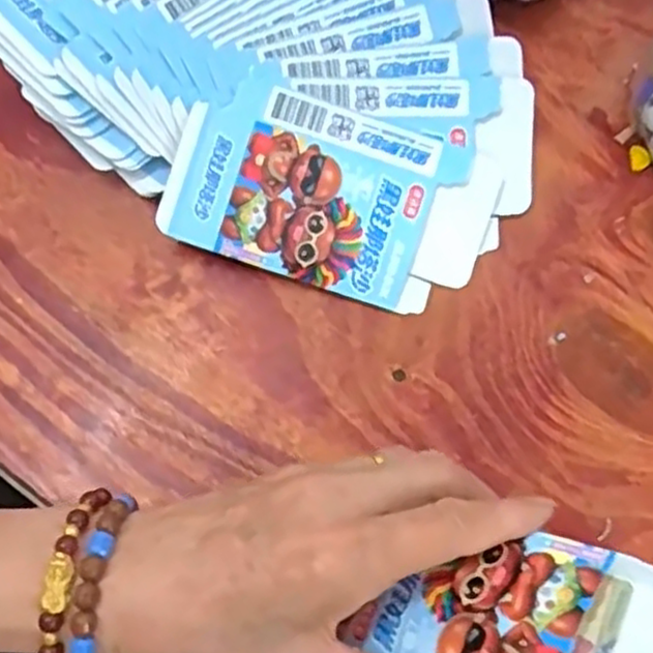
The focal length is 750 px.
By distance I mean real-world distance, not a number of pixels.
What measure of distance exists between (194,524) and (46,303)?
159mm

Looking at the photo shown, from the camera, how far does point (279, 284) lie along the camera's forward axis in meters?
0.366

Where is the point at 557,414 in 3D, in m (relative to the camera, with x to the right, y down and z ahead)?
(0.107, 0.041, 0.350)

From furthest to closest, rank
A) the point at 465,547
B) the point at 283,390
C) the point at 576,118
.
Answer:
the point at 576,118, the point at 283,390, the point at 465,547

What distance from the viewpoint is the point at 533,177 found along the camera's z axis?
0.378 metres

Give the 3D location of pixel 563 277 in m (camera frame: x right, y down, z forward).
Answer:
(0.115, -0.023, 0.370)

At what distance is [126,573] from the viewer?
0.244 meters

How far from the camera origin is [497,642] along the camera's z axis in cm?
24.0

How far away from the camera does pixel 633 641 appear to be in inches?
9.51

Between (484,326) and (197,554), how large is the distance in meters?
0.182

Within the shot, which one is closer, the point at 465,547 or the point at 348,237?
the point at 465,547

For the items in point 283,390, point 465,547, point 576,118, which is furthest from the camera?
point 576,118

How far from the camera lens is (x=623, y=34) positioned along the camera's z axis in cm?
41.3

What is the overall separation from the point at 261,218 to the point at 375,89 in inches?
3.25

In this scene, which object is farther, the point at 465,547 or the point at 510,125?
the point at 510,125

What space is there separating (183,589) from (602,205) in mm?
275

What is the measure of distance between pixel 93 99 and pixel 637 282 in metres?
0.276

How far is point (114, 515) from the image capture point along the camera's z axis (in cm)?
25.9

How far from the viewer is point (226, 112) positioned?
1.164ft

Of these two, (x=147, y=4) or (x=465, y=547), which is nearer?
(x=465, y=547)

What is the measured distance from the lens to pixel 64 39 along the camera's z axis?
35.9 cm

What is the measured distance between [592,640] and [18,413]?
0.845ft

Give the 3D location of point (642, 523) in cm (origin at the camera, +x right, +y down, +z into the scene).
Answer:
(14.1, 8.8, 33.6)
